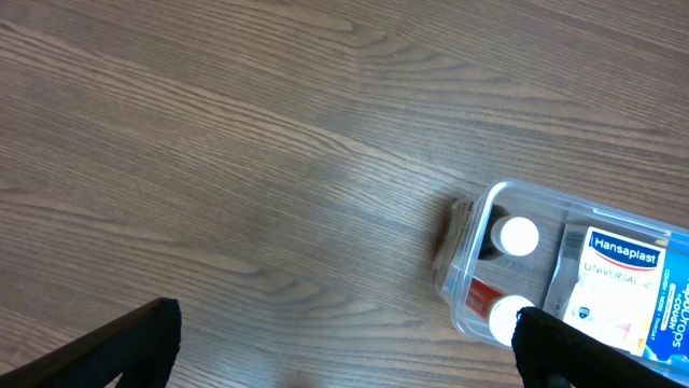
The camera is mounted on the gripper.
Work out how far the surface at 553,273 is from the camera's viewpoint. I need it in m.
0.378

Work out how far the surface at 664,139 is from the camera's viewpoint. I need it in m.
0.391

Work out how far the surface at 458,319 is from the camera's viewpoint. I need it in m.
0.260

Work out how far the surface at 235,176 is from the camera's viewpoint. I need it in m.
0.369

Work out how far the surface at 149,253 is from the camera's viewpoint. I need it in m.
0.362

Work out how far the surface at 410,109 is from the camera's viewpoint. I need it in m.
0.380

